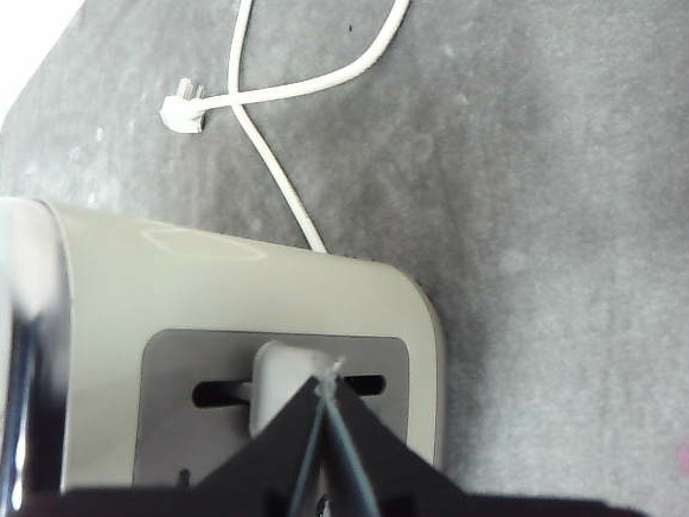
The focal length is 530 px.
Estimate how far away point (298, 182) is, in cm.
33.4
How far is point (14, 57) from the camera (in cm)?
74.1
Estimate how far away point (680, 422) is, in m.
0.182
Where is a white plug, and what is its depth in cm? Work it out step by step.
Location: (178, 115)
Edges: (182, 78), (182, 133)
Apparent span = 133 − 78 = 55 px
Actual span ≈ 4.2 cm
Distance = focal length × actual span ÷ apparent span = 530 × 4.2 ÷ 55 = 40.5 cm
